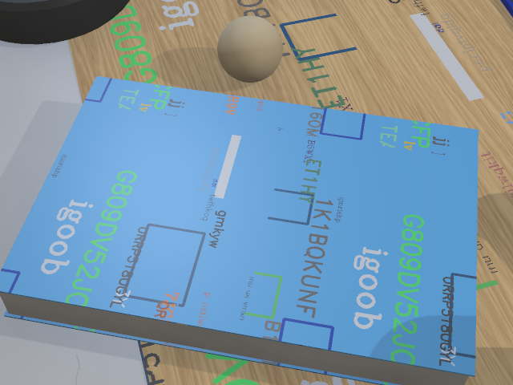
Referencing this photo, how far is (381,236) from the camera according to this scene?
39.3 centimetres

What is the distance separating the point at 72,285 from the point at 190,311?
6.0 centimetres

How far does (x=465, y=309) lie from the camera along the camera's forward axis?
0.36 m

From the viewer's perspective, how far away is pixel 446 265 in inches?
15.00

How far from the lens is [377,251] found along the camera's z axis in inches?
15.21

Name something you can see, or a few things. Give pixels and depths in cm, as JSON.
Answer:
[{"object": "book", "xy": [258, 234], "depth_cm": 39.3}]

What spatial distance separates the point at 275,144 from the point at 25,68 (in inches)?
7.65

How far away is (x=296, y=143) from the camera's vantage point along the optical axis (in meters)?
0.43

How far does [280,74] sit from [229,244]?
16.4cm

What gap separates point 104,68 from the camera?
0.51m

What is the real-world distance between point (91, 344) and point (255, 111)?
0.540ft

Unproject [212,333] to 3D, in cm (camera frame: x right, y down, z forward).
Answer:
(-2.1, 6.8, 36.3)

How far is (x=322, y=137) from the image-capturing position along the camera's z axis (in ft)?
1.44

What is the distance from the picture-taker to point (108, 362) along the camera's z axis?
37.5cm

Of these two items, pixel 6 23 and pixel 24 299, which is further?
pixel 6 23

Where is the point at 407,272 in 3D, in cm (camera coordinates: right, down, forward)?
(7.6, 4.0, 37.8)

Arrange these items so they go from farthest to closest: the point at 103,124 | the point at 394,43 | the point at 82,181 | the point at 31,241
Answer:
1. the point at 394,43
2. the point at 103,124
3. the point at 82,181
4. the point at 31,241

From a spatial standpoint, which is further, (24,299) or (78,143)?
(78,143)
